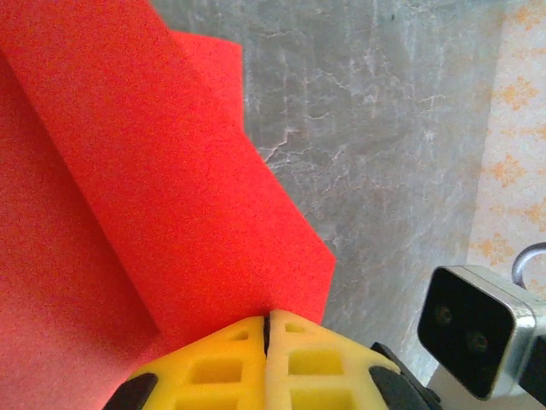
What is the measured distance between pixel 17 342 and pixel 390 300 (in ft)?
0.82

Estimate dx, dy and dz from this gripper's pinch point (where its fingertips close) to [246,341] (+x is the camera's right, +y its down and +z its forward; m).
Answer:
(-0.006, -0.004, -0.018)

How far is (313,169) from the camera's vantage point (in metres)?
0.15

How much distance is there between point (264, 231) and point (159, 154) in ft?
0.11

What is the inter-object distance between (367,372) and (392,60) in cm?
19.9

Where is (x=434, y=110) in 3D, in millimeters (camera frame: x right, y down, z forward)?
(148, -85, 298)

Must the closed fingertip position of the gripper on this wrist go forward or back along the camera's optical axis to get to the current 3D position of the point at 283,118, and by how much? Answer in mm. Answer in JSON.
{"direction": "forward", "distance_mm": 37}

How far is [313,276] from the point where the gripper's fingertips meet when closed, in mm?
21

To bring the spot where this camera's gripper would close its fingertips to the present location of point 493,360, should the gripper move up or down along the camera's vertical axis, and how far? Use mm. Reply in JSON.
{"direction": "down", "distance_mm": 24}

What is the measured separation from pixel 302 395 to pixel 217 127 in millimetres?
55

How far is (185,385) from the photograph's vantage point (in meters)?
0.06

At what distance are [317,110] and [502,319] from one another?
0.11m

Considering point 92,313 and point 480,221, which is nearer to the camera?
point 92,313

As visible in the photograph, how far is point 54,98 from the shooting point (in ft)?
0.20

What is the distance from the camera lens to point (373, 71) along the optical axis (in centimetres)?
18.9

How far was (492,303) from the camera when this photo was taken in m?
0.13

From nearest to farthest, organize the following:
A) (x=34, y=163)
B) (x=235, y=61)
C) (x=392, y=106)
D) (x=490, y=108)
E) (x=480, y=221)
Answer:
(x=34, y=163) < (x=235, y=61) < (x=392, y=106) < (x=490, y=108) < (x=480, y=221)

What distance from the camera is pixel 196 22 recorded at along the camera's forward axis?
0.10m

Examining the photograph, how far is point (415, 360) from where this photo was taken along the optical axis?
0.36 meters

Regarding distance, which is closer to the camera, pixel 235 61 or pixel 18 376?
pixel 18 376

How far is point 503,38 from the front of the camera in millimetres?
608

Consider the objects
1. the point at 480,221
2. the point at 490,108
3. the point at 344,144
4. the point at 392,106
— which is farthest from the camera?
the point at 480,221

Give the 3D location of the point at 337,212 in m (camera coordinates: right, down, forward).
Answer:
(0.036, 0.003, 0.176)

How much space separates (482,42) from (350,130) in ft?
1.30

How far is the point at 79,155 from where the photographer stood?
0.06m

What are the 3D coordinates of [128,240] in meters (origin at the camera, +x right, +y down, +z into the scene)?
(-0.030, 0.007, 0.072)

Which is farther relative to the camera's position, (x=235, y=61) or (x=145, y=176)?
(x=235, y=61)
